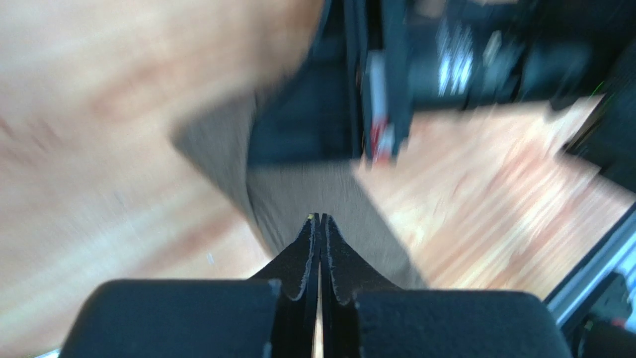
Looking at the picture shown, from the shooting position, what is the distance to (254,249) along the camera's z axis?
0.726 ft

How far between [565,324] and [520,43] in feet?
1.24

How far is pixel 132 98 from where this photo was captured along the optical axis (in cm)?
18.6

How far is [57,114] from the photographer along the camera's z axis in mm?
172

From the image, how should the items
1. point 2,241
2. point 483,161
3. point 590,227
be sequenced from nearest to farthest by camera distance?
point 2,241, point 483,161, point 590,227

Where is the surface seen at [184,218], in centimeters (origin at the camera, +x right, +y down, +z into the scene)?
(-8.6, 2.3, 20.1)

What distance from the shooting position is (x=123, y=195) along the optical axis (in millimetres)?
187

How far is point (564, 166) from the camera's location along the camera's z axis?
0.36 m

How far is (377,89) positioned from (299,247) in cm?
8.9

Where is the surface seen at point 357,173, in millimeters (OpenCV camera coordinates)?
(27, -7, 251)

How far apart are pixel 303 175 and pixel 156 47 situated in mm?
121

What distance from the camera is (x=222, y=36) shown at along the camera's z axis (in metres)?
0.20

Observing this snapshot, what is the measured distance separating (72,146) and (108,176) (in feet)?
0.08

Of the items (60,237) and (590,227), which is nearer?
(60,237)

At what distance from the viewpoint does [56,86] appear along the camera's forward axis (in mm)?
171

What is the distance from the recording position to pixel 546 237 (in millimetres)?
355

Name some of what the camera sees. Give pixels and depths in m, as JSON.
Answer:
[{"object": "napkin", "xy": [313, 190], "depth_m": 0.237}]

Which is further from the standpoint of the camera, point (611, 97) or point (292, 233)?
point (292, 233)
